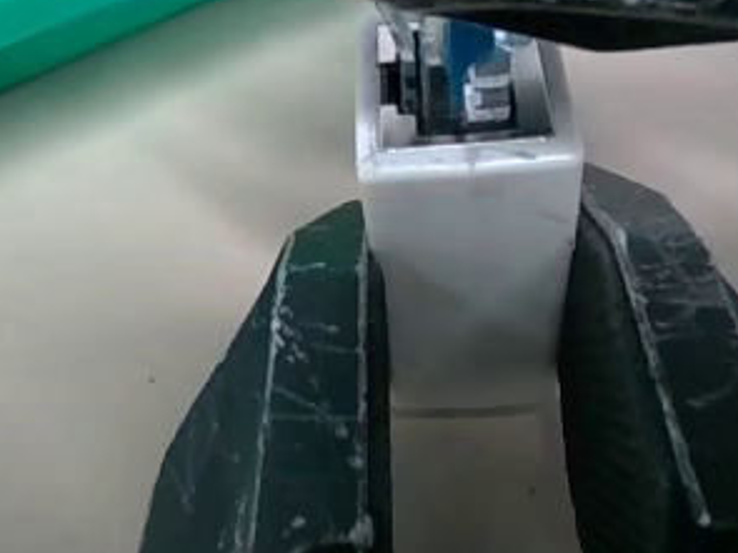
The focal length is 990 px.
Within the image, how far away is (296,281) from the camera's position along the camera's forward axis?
0.077m

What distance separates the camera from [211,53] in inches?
5.83

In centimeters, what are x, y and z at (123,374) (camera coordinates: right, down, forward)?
(-2.7, 1.1, 11.2)

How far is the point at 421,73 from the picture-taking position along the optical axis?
0.270ft

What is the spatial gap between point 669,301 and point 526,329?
0.019 meters

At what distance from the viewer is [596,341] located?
7.5 cm

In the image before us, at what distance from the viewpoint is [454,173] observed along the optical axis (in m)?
0.078

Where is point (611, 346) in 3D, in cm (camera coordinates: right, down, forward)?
(1.7, 0.5, 7.1)

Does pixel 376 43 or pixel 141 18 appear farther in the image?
pixel 141 18

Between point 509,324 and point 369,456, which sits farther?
point 509,324

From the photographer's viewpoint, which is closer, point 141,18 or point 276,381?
point 276,381

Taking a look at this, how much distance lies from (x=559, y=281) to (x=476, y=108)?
0.016 m

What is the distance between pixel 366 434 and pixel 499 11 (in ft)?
0.095

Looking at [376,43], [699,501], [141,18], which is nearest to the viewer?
[699,501]

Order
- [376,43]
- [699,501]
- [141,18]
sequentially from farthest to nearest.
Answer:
[141,18] > [376,43] > [699,501]

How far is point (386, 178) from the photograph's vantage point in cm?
7.9

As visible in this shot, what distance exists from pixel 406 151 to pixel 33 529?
5.5cm

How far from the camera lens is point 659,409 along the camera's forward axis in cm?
6.4

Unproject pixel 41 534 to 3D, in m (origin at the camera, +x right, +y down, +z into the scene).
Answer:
(-0.032, 0.025, 0.101)

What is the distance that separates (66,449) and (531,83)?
0.202 ft

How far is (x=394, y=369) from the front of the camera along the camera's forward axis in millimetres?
92

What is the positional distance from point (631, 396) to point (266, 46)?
9.9 cm

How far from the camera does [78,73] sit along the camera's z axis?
5.73 inches
